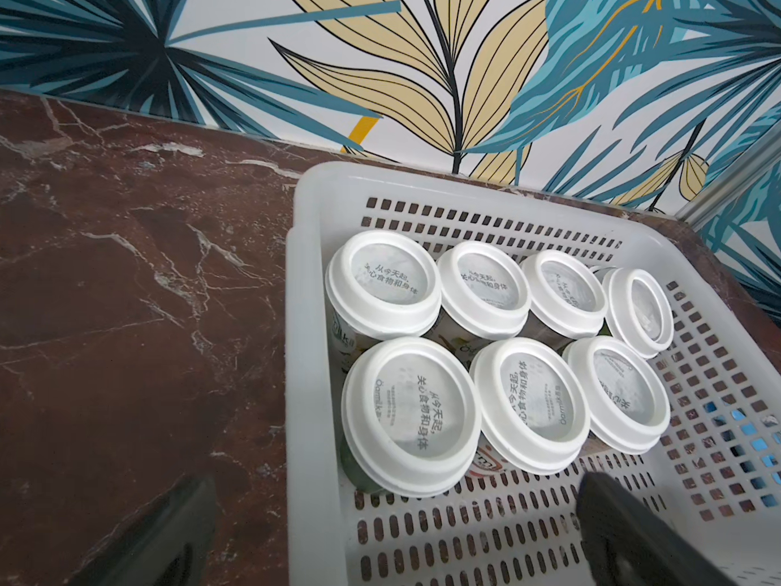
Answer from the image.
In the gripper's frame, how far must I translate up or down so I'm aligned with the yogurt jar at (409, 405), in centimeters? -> It's 5.5 centimeters down in the gripper's frame.
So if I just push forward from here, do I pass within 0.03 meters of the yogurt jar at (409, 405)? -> no
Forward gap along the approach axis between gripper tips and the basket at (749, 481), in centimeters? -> Estimated 11.9 centimeters.
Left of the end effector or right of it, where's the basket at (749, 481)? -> right
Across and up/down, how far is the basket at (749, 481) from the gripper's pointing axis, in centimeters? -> Move 25.7 centimeters right and 16.2 centimeters down.
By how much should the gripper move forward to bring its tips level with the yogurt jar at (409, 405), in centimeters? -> Roughly 8.1 centimeters.
